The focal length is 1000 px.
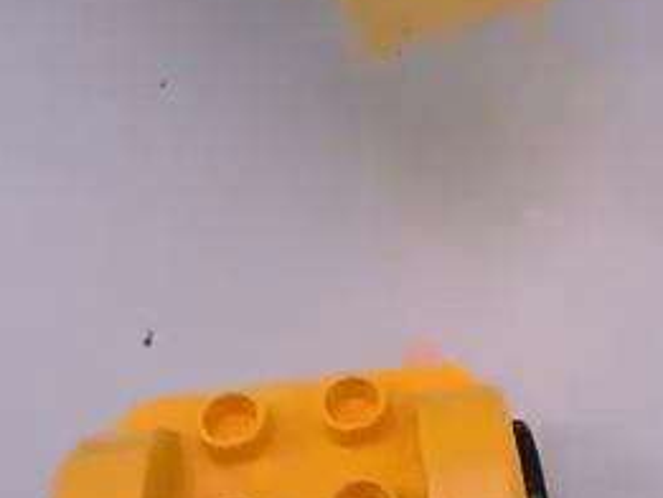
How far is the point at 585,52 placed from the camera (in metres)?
0.212

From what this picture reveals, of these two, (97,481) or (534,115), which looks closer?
(97,481)

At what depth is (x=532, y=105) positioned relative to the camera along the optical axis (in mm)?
203

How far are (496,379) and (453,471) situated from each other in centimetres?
4.7

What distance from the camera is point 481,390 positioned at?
0.126m

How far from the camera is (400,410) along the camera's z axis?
0.134 m

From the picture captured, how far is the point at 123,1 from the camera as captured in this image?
24.6cm

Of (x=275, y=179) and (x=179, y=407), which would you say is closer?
(x=179, y=407)

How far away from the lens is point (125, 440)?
12.7 cm

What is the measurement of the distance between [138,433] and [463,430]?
42 mm

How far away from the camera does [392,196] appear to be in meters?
0.191

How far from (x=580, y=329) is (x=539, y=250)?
0.019 metres

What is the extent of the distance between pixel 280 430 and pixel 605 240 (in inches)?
2.93

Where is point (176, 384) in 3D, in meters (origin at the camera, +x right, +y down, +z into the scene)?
(-0.025, 0.023, 0.169)

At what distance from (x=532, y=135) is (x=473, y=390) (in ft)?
0.277

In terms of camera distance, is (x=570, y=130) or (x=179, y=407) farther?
(x=570, y=130)

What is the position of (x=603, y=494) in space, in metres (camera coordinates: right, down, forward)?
(0.040, 0.037, 0.143)

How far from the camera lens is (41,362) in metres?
0.176

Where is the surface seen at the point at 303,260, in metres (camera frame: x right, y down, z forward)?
(-0.005, 0.002, 0.183)

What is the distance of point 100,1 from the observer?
247mm
